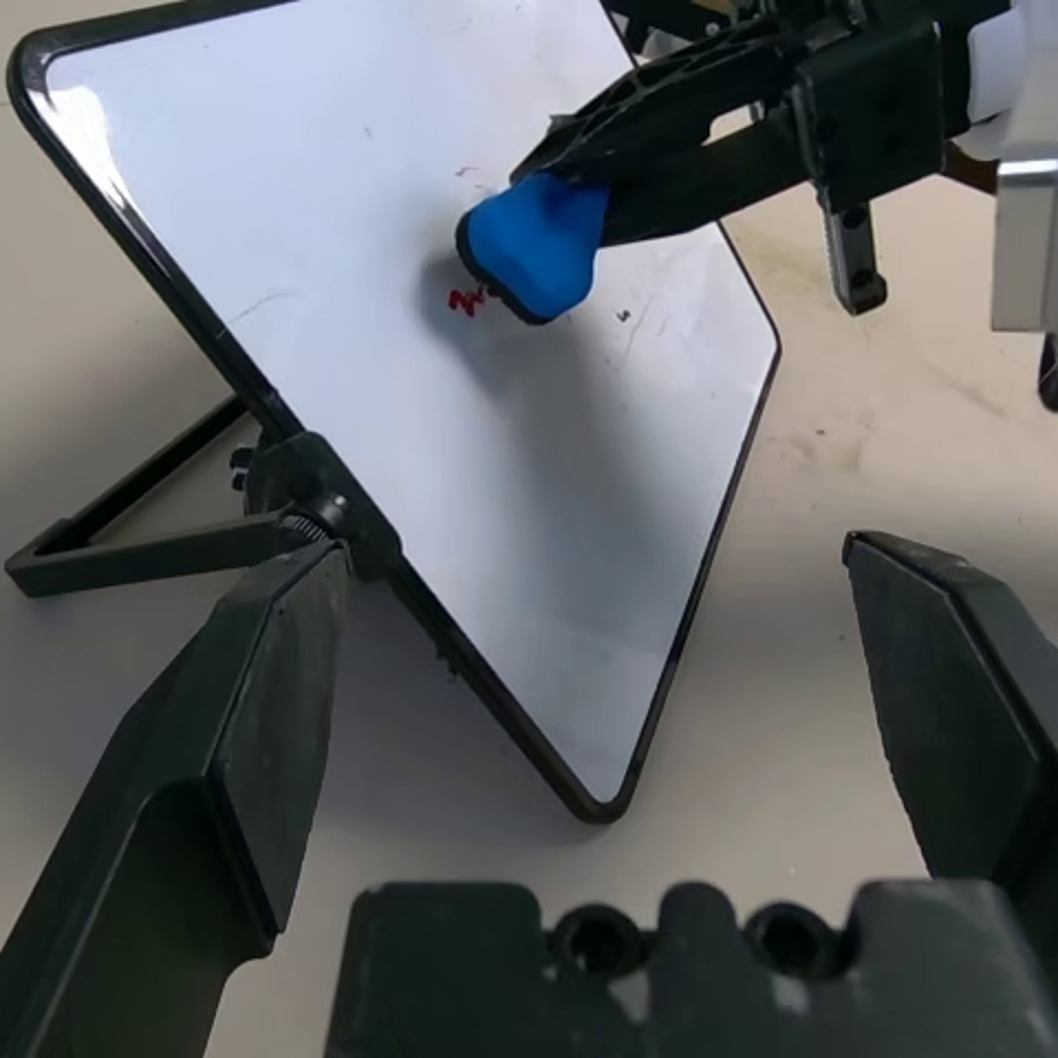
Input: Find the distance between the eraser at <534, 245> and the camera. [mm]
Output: It's roughly 122 mm from the lens.
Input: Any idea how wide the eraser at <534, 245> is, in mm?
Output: Close to 20 mm.
